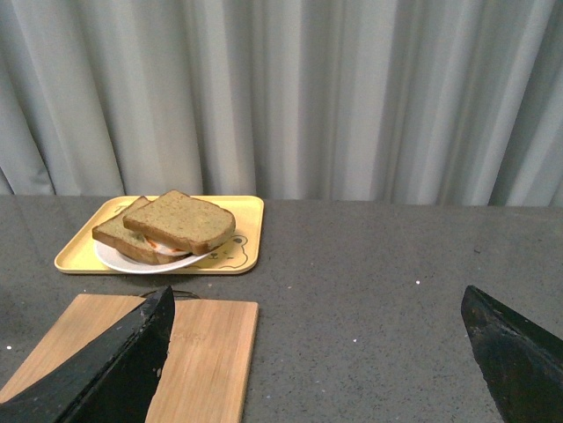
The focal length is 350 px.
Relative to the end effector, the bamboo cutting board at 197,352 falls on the left.
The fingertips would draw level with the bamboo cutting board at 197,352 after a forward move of 177 mm.
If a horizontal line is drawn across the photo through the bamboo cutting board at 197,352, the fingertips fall above it.
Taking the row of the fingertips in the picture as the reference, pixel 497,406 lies below it.
